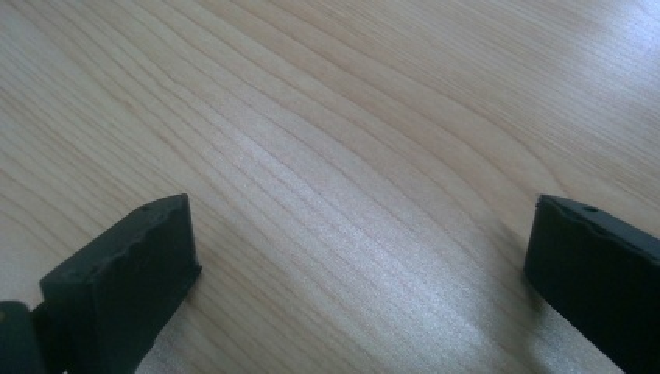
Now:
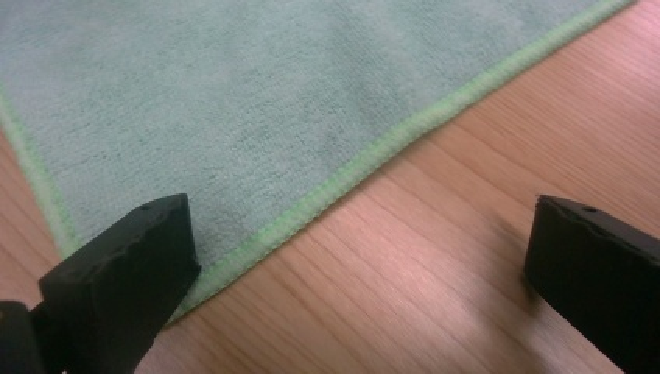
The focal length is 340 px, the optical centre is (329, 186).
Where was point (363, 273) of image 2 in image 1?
[224, 127]
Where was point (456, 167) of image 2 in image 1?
[313, 57]
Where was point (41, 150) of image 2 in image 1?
out of view
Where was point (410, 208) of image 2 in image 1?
[270, 84]
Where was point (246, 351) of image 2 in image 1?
[122, 180]
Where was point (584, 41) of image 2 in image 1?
out of view
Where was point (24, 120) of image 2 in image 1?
out of view
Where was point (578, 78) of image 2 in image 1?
out of view
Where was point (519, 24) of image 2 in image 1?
out of view
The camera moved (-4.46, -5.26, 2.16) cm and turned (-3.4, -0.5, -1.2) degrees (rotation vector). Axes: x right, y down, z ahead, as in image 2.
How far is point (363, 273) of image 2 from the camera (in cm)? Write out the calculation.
Match in image 1: (224, 127)
Lens distortion: small
Corrected for the turn = (224, 127) rotated by (3.4, 0.5, 1.2) degrees = (227, 104)
Parallax in y = 104 - 273 = -169 px
Pixels from centre = 104 - 186 = -82 px
Depth = (focal length · move down - pixels from centre · move ahead) / parallax = (340 · (-5.26) - (-82) · 2.16) / (-169) = (-1788.4 - (-177.12)) / (-169) = -1611.28 / (-169) = 9.5 cm
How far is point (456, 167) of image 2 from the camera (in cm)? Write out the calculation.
Match in image 1: (313, 57)
Lens distortion: small
Corrected for the turn = (313, 57) rotated by (3.4, 0.5, 1.2) degrees = (319, 33)
Parallax in x = 319 - 456 = -137 px
Pixels from centre = 319 - 329 = -10 px
Depth = (focal length · move right - pixels from centre · move ahead) / parallax = (340 · (-4.46) - (-10) · 2.16) / (-137) = (-1516.4 - (-21.6)) / (-137) = -1494.8 / (-137) = 10.9 cm
